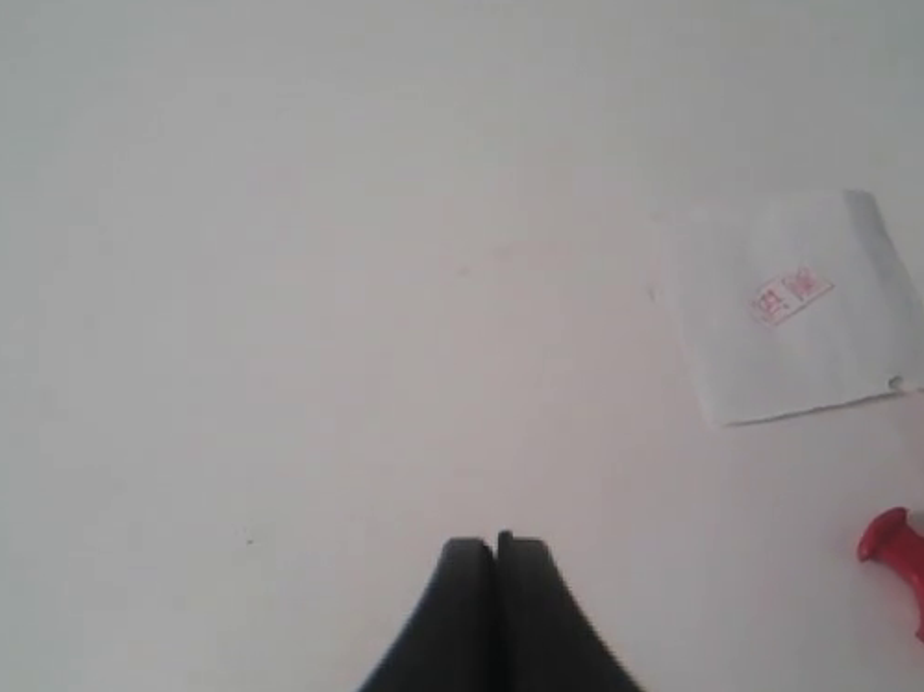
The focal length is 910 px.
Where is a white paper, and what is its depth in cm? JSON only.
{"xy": [799, 302], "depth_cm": 42.7}
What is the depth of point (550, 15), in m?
0.534
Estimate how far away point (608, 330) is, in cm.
42.0
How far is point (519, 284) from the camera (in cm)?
43.3
